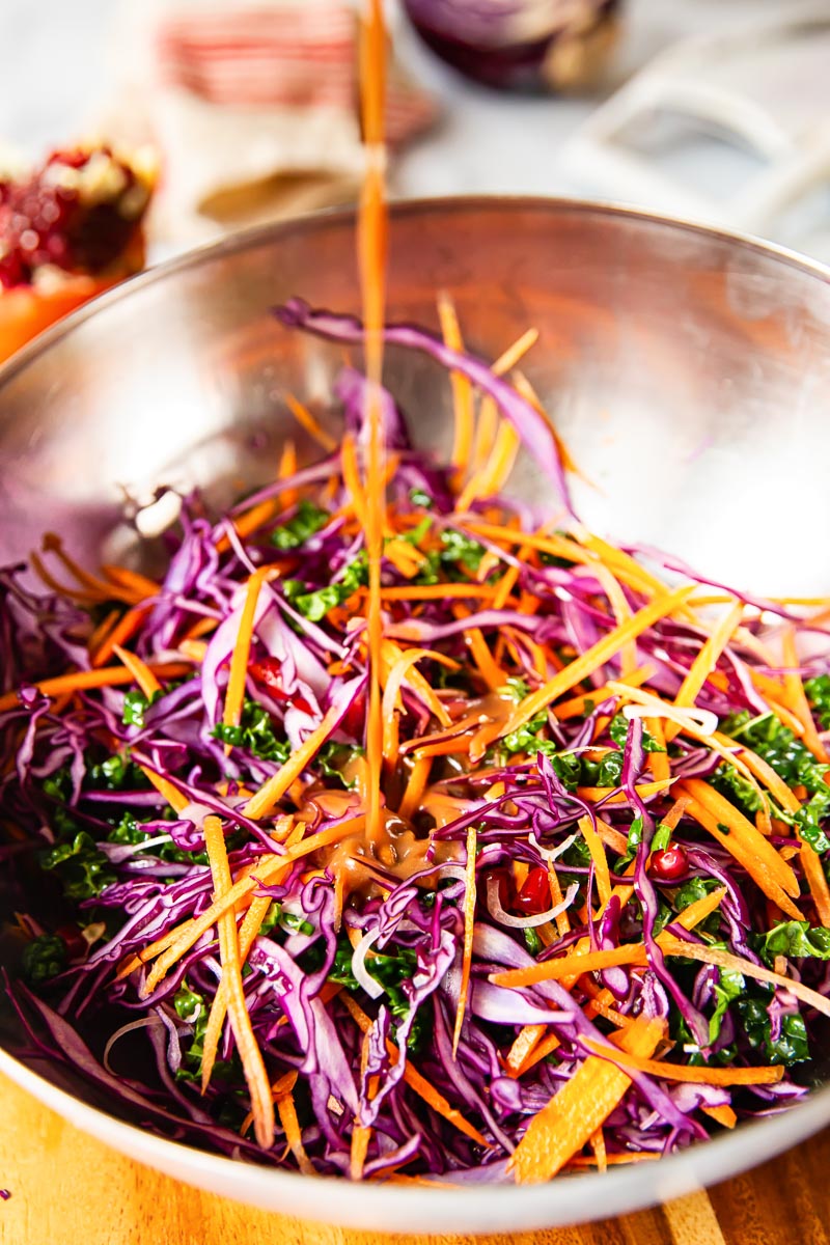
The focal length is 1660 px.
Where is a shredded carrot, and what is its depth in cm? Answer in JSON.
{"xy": [238, 989], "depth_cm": 37.2}
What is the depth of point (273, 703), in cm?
43.9
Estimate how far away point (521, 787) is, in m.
0.41
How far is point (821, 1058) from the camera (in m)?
0.38
